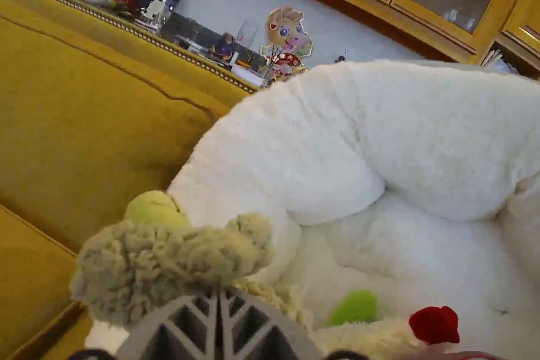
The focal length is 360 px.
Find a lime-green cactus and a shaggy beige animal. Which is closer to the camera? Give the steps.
Lime-green cactus: pixel (354, 304), depth: about 34.1 cm
Shaggy beige animal: pixel (160, 259), depth: about 11.9 cm
Compare the depths: 11.9 < 34.1
Closer: shaggy beige animal
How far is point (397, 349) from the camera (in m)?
0.23
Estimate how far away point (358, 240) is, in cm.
37.7
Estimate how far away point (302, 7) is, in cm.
174.7
